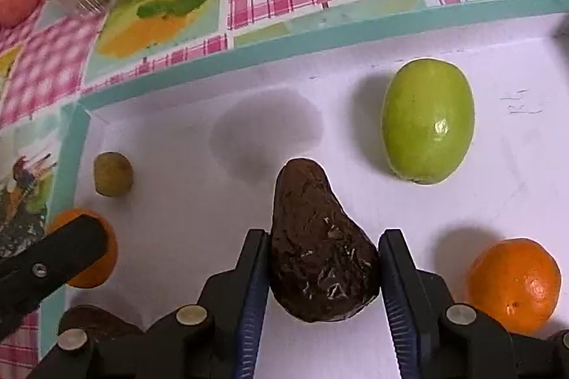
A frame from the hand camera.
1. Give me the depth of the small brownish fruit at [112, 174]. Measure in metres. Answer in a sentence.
The depth of the small brownish fruit at [112, 174] is 0.186 metres.
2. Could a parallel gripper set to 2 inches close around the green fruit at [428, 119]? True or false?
True.
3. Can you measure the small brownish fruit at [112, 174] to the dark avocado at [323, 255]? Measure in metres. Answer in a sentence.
The vector from the small brownish fruit at [112, 174] to the dark avocado at [323, 255] has a length of 0.138 metres.
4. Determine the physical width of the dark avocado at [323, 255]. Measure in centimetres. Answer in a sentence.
The estimated width of the dark avocado at [323, 255] is 2.9 centimetres.
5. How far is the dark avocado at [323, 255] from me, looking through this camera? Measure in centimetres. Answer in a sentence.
Looking through the camera, the dark avocado at [323, 255] is about 10.1 centimetres away.
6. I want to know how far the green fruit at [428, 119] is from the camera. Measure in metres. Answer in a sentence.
In camera coordinates, the green fruit at [428, 119] has a depth of 0.141 metres.
